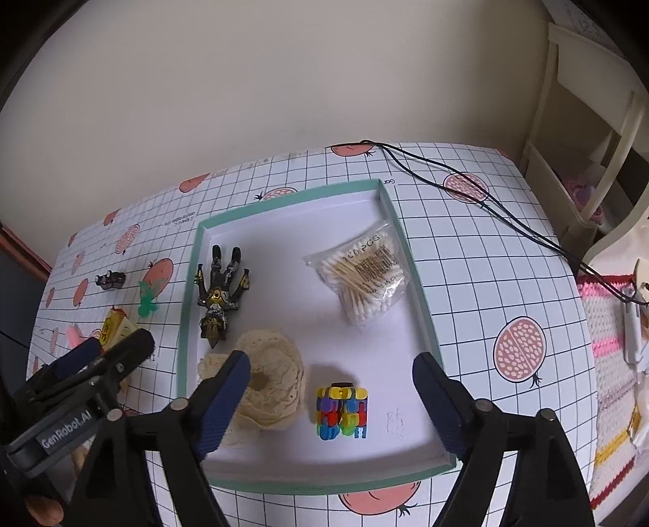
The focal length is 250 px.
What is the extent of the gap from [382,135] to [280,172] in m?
0.20

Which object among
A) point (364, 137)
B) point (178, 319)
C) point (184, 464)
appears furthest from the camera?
point (364, 137)

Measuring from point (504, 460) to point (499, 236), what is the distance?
240 mm

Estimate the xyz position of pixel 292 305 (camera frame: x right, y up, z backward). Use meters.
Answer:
(-0.035, -0.018, -0.238)

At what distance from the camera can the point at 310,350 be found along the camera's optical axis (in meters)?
0.22

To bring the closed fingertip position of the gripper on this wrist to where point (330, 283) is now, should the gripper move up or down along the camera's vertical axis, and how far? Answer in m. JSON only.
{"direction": "up", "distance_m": 0.038}

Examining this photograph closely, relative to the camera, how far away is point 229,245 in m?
0.29

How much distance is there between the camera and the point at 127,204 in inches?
16.71

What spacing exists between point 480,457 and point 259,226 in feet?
0.99

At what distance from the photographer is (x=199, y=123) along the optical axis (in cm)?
33.8

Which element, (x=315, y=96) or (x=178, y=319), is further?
(x=315, y=96)

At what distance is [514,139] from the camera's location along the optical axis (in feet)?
1.06

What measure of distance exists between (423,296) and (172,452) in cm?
19.2

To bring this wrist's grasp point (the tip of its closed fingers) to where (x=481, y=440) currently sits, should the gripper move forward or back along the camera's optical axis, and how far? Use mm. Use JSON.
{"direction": "back", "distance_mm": 77}

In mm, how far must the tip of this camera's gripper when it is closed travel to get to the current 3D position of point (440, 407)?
66

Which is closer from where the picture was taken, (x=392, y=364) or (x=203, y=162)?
(x=392, y=364)

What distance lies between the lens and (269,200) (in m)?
0.27

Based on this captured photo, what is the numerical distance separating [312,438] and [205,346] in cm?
14.3

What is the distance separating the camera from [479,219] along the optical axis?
0.25 metres

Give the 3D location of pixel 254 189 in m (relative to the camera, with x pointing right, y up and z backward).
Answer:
(-0.110, 0.142, -0.337)

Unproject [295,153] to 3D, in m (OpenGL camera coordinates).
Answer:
(-0.055, 0.214, -0.360)

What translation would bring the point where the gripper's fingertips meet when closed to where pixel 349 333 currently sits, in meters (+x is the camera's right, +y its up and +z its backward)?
(0.017, -0.005, -0.089)

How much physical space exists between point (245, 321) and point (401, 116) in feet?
1.30

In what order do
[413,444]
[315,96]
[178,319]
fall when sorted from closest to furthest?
[413,444]
[178,319]
[315,96]

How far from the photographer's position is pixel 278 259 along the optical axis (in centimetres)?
26.5

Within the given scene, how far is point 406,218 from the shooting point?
0.880ft

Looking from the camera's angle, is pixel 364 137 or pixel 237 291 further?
pixel 364 137
